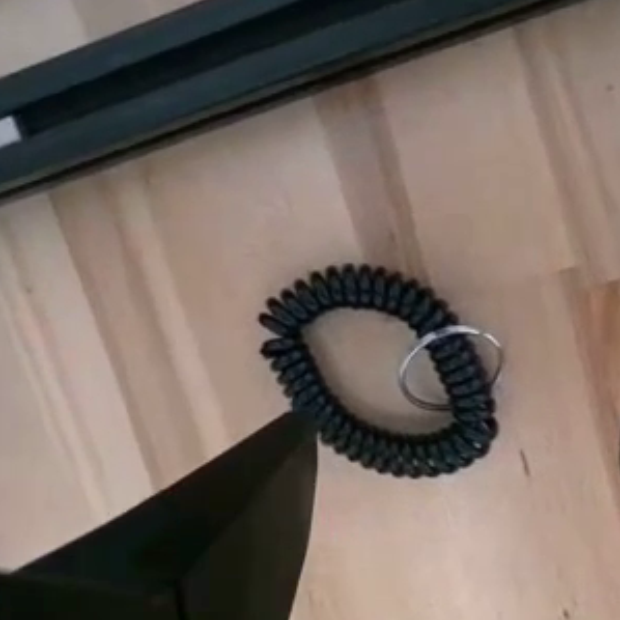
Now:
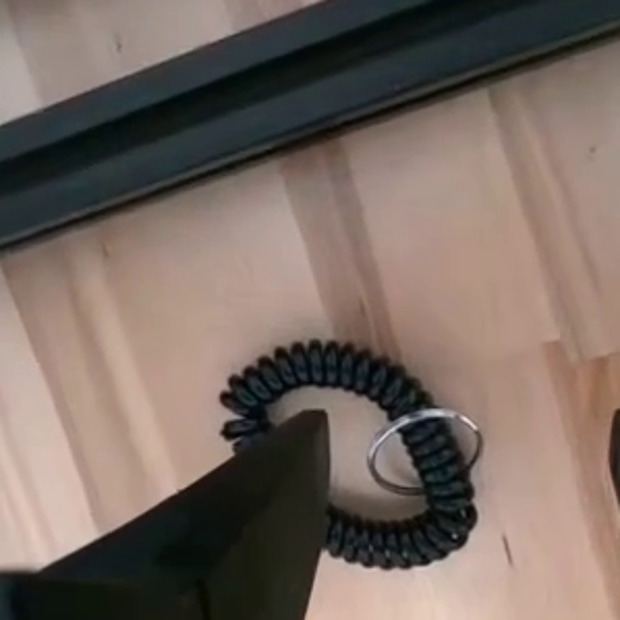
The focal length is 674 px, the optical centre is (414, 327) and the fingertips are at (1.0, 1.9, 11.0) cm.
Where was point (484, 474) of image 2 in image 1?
[505, 388]
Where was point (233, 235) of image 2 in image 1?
[271, 166]
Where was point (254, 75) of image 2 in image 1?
[295, 10]
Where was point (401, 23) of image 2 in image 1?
out of view
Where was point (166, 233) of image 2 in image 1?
[207, 164]
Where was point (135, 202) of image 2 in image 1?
[182, 131]
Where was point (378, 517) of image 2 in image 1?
[406, 431]
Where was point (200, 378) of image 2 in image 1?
[239, 300]
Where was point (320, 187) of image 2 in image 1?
[354, 122]
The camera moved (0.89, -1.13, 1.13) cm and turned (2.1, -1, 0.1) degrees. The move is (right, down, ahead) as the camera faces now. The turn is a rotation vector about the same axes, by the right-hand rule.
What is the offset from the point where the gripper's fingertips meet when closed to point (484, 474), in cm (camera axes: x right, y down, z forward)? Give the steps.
Match in image 1: (505, 388)
Lens distortion: small
Without the rotation = (505, 388) rotated by (-2.1, 1, -0.1) degrees = (518, 413)
Parallax in y = 413 − 474 = -61 px
Pixels from centre = 413 − 327 = 86 px
Depth = (focal length × move down − pixels from centre × move ahead) ÷ parallax = (674 × (-1.13) − 86 × 1.13) ÷ (-61) = (-761.62 − 97.18) ÷ (-61) = -858.8 ÷ (-61) = 14.1 cm
Right of the camera = (x − centre x) × depth ÷ focal length = (484 − 414) × 14.1 ÷ 674 = 1.5 cm
Down from the camera = (y − centre y) × depth ÷ focal length = (474 − 327) × 14.1 ÷ 674 = 3.1 cm
From the fingertips = (right, down, depth) − fingertips = (1.5, 3.1, 14.1) − (1.0, 1.9, 11.0) = (0.5, 1.2, 3.1) cm
Between the fingers? no
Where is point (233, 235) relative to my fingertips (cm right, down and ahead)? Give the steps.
Match in image 1: (271, 166)
Lens distortion: small
Without the rotation = (271, 166) rotated by (-2.1, 1, -0.1) degrees = (284, 193)
Parallax in x = 284 − 233 = 51 px
Pixels from centre = 284 − 414 = -130 px
Depth = (focal length × move right − pixels from centre × move ahead) ÷ parallax = (674 × 0.89 − (-130) × 1.13) ÷ 51 = (599.86 − (-146.9)) ÷ 51 = 746.76 ÷ 51 = 14.6 cm
Right of the camera = (x − centre x) × depth ÷ focal length = (233 − 414) × 14.6 ÷ 674 = -3.9 cm
Down from the camera = (y − centre y) × depth ÷ focal length = (235 − 327) × 14.6 ÷ 674 = -2.0 cm
From the fingertips = (right, down, depth) − fingertips = (-3.9, -2.0, 14.6) − (1.0, 1.9, 11.0) = (-4.9, -3.9, 3.6) cm
Between the fingers? no
